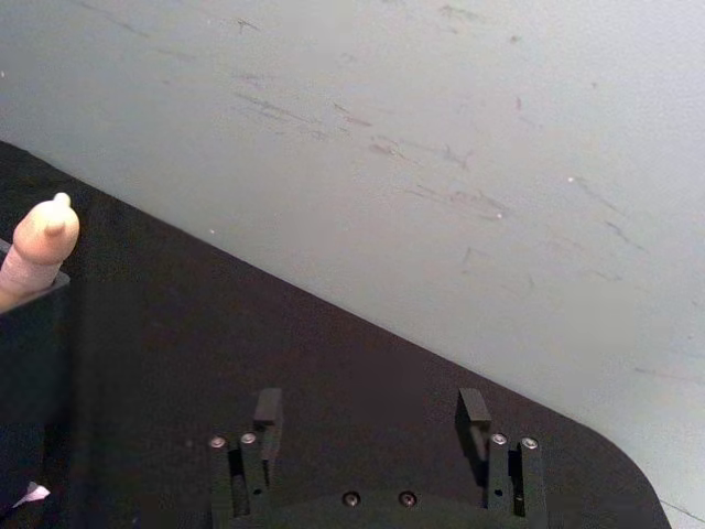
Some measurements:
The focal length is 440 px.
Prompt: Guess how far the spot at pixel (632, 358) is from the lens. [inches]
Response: 15.4

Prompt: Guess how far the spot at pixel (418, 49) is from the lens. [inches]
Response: 13.8

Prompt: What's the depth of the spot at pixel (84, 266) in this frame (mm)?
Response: 360

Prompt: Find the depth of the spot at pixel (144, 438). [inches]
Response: 9.9

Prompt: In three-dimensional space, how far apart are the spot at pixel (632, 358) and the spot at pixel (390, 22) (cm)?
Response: 36.3

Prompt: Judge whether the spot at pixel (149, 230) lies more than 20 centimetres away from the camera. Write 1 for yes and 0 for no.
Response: 1

